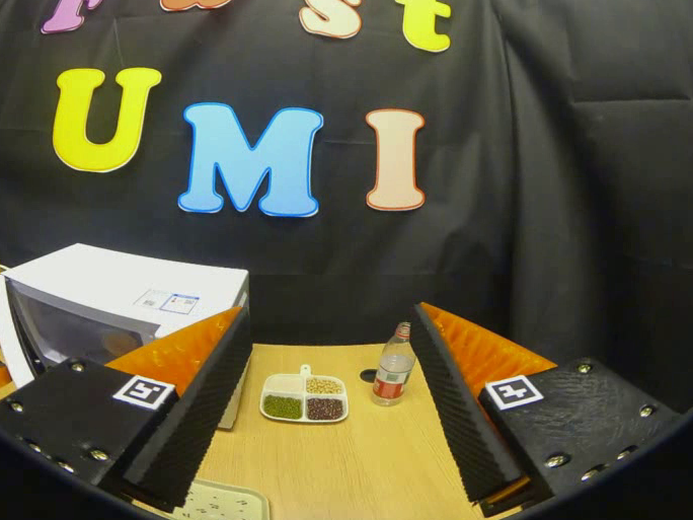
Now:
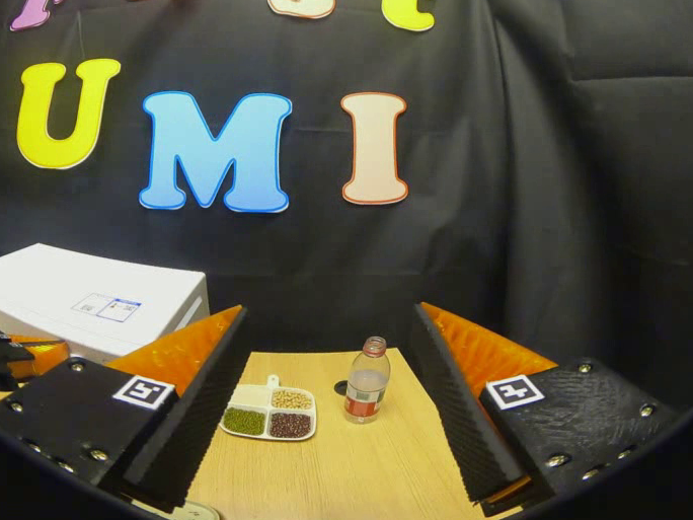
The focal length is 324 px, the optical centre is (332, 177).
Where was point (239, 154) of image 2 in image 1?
[274, 163]
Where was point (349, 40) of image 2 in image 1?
[373, 58]
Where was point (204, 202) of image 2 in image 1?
[240, 206]
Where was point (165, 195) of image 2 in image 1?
[204, 199]
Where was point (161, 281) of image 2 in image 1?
[213, 278]
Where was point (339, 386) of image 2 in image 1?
[365, 374]
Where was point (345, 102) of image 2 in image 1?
[370, 118]
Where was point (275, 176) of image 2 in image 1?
[306, 184]
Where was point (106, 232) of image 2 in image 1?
[143, 233]
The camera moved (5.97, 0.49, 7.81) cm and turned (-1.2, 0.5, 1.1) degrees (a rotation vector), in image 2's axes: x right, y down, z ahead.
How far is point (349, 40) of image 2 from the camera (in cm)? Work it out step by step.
In image 1: (373, 58)
Lens distortion: too large to triangulate
Estimated depth ≈ 75.5 cm
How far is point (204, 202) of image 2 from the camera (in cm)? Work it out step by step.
In image 1: (240, 206)
Lens distortion: too large to triangulate
Estimated depth ≈ 67.7 cm
